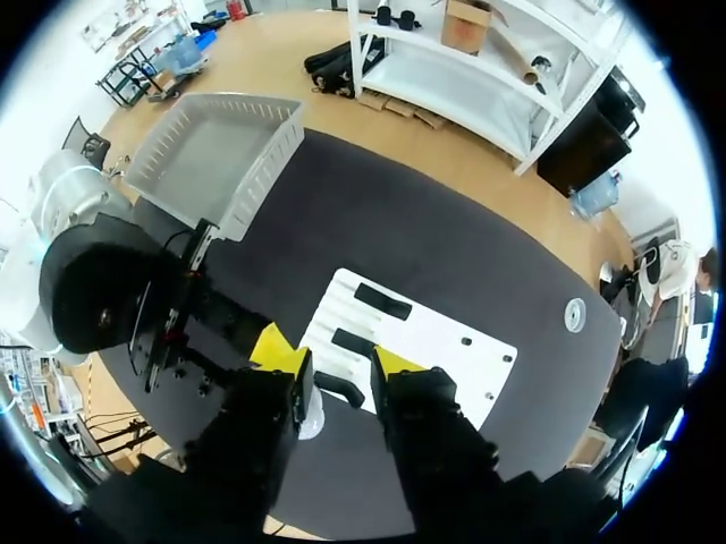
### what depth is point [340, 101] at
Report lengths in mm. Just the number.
1294

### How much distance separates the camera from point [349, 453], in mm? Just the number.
265

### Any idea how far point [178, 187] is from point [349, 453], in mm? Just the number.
550

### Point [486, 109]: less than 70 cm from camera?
nope

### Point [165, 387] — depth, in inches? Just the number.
11.3

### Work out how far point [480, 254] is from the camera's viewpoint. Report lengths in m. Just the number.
0.315

